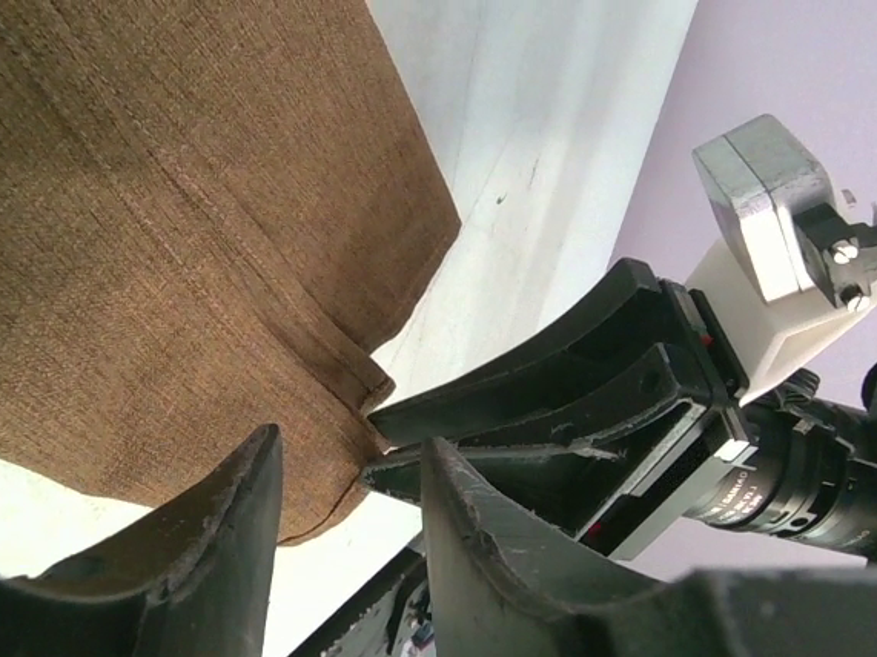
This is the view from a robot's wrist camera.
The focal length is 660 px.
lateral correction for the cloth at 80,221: Left.
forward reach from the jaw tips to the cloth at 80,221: 0.037 m.
